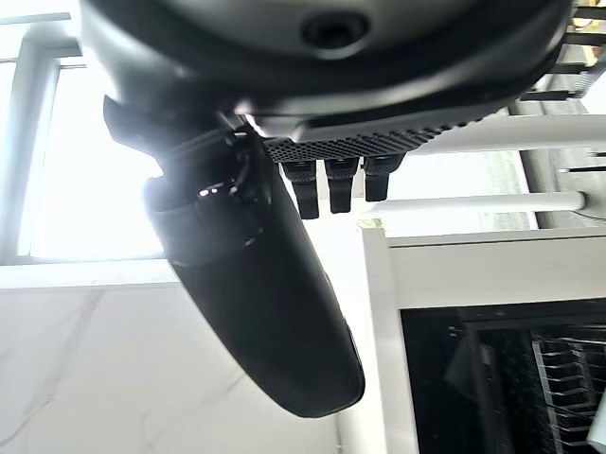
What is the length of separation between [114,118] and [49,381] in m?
0.91

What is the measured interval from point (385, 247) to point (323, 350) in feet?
1.02

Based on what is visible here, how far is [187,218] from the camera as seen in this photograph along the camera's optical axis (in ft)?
0.20

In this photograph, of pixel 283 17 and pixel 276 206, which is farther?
pixel 276 206

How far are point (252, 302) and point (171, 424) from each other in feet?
2.72

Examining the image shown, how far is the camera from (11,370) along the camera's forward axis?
2.154 ft

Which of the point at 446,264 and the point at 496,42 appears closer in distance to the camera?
the point at 496,42

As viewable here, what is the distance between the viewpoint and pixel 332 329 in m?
0.09

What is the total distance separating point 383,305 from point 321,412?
28.0 centimetres

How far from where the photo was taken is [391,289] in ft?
1.20

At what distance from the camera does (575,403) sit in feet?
1.17

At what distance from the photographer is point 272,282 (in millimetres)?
71

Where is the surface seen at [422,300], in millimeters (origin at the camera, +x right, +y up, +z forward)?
(154, -84, 370)

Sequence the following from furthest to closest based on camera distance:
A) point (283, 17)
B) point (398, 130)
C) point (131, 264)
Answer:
1. point (131, 264)
2. point (398, 130)
3. point (283, 17)

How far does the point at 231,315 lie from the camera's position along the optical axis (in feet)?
0.24

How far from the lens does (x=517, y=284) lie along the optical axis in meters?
0.38

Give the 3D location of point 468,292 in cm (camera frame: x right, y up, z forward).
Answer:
(21.7, -7.5, 37.7)

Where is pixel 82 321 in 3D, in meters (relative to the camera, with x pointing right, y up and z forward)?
(-0.541, -0.209, 0.694)

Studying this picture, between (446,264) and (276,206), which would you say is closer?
(276,206)

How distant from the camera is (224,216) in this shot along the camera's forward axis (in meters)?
0.06

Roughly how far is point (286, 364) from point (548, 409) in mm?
459

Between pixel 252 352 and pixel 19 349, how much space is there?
0.92 m

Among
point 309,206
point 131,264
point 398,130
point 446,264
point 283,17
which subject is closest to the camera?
point 283,17
